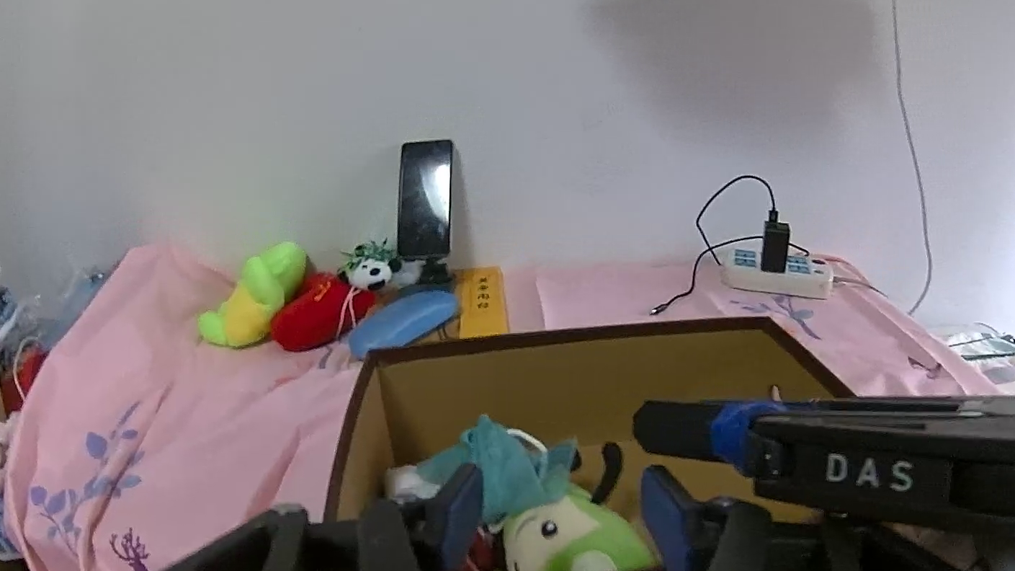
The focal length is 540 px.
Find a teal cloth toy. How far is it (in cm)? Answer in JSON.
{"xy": [508, 461], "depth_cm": 29.1}
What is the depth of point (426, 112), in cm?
64.7
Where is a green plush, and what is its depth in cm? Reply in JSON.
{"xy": [577, 541], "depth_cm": 26.4}
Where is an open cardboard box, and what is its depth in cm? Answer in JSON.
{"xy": [800, 371], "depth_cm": 37.0}
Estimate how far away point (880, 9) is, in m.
0.625
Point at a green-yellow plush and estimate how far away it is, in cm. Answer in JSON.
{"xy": [256, 295], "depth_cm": 56.0}
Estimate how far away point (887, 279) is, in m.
0.870
